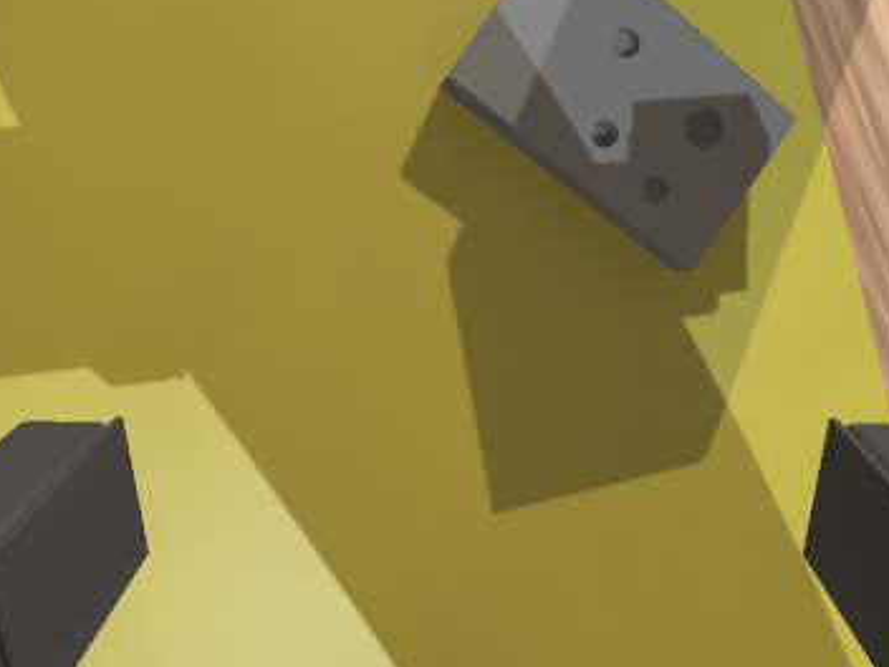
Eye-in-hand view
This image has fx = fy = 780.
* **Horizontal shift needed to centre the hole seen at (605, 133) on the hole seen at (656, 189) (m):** 0.015
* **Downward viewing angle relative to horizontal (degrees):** 79
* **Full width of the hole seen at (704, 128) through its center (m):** 0.008
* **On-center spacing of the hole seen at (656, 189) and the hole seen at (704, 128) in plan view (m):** 0.015
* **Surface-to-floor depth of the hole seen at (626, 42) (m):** 0.004
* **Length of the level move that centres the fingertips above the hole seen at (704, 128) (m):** 0.078
